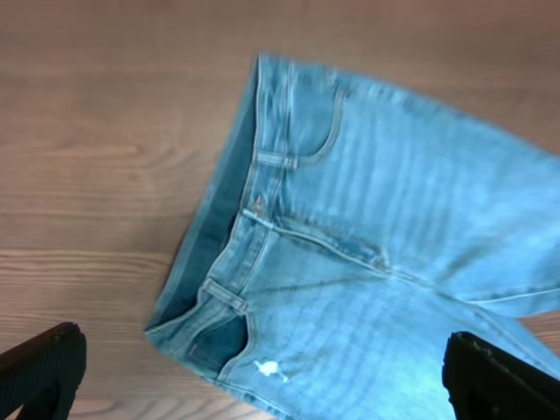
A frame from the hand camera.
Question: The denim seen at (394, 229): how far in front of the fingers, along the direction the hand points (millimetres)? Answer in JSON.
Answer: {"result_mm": 334}

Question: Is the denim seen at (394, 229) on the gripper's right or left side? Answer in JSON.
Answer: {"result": "right"}

